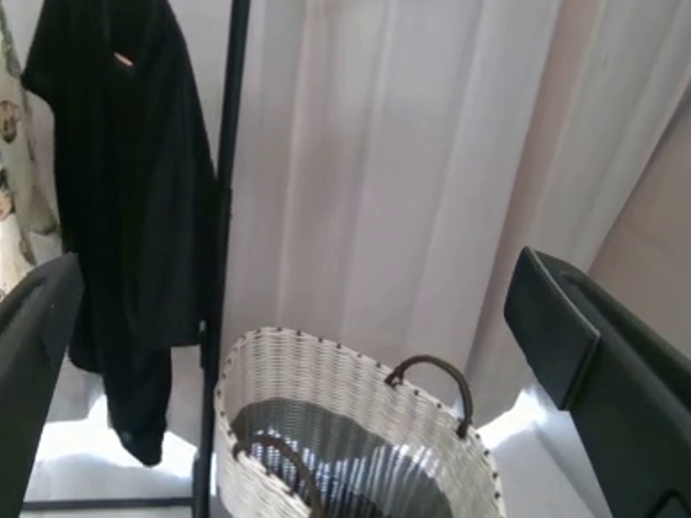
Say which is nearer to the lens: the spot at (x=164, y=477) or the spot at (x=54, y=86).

The spot at (x=54, y=86).

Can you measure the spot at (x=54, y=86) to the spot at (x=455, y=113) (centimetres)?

68 cm.

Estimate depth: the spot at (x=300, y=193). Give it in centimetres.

106 cm.

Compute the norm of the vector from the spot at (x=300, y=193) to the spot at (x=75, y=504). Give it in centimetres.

79 cm.

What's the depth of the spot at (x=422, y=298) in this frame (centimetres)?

126 cm.

